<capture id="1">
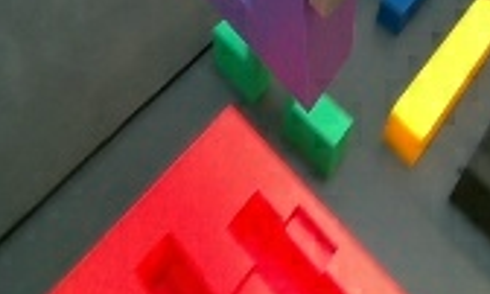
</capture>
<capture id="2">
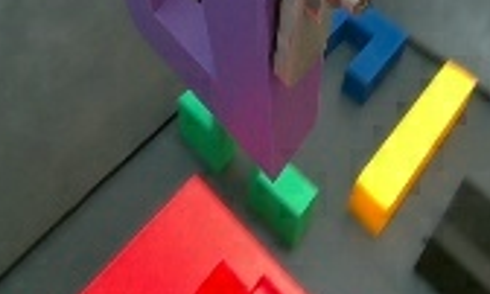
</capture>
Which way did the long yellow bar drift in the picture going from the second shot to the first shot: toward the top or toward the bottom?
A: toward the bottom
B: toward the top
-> B
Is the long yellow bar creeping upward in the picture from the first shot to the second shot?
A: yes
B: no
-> B
